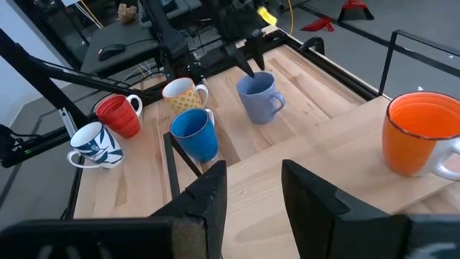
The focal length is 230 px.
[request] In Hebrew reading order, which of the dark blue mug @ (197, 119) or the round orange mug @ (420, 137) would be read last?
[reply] The dark blue mug.
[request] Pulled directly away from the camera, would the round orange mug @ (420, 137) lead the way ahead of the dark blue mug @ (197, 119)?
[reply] No.
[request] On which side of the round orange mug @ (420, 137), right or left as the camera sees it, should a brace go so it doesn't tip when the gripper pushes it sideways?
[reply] Right.
